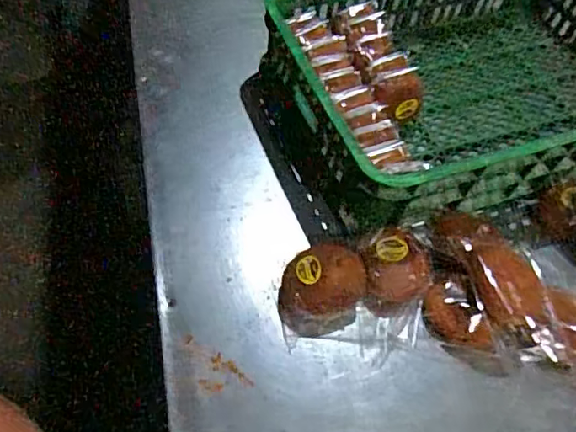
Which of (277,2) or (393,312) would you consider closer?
(393,312)

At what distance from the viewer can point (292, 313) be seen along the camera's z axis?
71.0 cm

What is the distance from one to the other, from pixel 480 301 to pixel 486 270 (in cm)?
3.8

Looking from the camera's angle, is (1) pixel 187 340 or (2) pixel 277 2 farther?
(2) pixel 277 2

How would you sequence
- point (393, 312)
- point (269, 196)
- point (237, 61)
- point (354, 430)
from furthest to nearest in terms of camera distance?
1. point (237, 61)
2. point (269, 196)
3. point (393, 312)
4. point (354, 430)

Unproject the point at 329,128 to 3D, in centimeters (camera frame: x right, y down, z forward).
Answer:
(5.9, -12.7, 79.2)

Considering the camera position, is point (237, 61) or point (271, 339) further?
point (237, 61)

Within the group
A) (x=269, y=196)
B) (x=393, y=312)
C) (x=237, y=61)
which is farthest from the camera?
(x=237, y=61)

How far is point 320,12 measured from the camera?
0.895m

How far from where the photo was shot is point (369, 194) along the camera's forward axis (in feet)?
2.491

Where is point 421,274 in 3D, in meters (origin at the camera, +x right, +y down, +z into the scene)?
(0.168, 0.073, 0.722)

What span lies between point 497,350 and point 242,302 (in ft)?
1.029

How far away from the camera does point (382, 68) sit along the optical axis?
0.858m

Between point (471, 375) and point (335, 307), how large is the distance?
0.575ft

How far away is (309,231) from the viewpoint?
80.3 centimetres

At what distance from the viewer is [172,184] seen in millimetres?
794

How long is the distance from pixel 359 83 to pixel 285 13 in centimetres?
19.6

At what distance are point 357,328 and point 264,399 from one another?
14.3 centimetres

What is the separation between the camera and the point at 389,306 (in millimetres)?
723

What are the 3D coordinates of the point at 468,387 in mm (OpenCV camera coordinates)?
(211, 199, 687)

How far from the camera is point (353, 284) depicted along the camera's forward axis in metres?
0.708

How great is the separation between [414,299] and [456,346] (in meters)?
0.072

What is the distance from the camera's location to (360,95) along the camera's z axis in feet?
2.639
